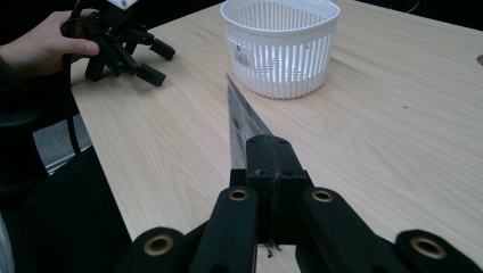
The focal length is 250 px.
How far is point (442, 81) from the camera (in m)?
0.33
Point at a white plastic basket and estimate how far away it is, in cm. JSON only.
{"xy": [280, 31], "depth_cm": 26.7}
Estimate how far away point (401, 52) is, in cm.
39.1
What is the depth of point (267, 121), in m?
0.32
